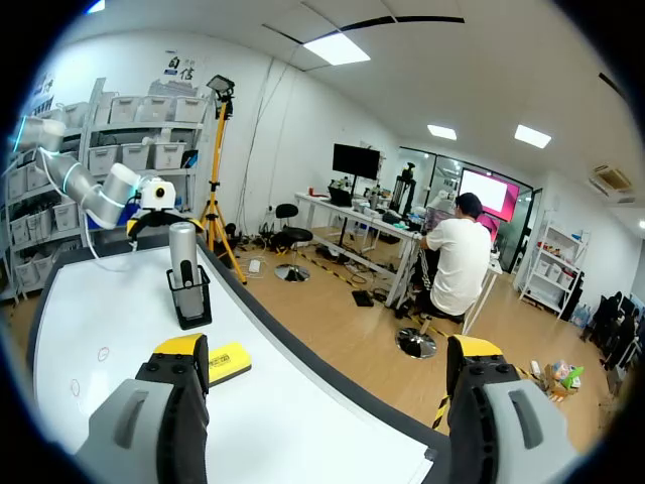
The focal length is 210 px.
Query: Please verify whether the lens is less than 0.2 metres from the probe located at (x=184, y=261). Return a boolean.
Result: false
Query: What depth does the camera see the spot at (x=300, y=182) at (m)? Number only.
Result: 3.28
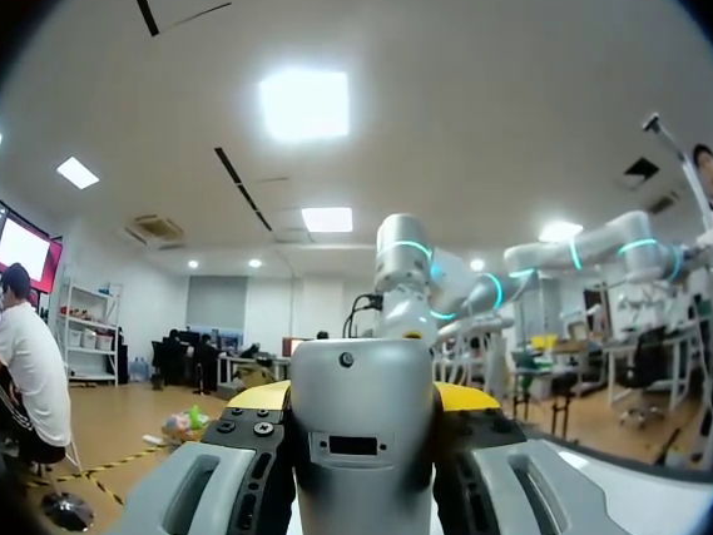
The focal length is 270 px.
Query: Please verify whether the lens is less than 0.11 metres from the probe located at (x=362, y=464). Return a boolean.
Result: true
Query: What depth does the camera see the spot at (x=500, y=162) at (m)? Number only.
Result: 2.13
